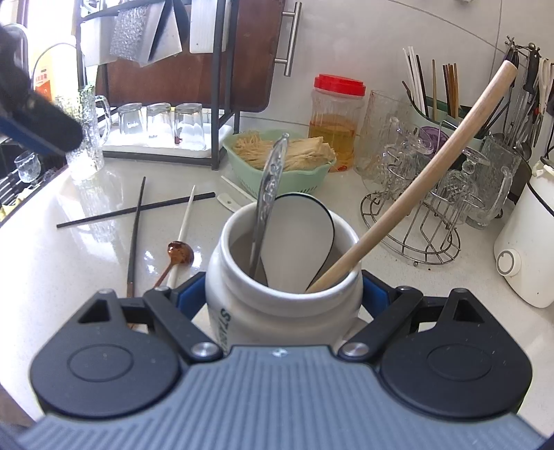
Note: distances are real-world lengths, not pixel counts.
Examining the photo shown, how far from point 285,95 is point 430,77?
1.011 feet

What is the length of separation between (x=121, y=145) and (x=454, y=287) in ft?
1.967

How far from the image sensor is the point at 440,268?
0.284 meters

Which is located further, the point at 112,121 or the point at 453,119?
the point at 112,121

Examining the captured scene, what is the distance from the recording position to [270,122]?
20.75 inches

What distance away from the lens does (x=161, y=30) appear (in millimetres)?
300

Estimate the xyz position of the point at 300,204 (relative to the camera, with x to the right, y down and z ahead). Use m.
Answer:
(0.009, -0.004, 0.119)

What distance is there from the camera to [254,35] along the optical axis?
374 mm

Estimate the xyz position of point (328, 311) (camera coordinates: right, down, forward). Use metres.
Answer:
(0.017, 0.036, 0.088)

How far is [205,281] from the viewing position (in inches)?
4.20

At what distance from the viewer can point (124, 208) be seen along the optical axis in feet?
1.016

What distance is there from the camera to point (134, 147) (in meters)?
0.416

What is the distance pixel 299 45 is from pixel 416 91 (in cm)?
23.5

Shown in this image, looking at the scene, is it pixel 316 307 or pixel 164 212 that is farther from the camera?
pixel 164 212

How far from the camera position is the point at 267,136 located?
1.340 ft

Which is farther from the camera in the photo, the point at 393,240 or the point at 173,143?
the point at 173,143

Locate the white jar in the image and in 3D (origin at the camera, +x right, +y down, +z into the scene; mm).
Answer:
[282,294], at (0, 27, 83)

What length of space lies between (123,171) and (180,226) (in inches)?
7.92
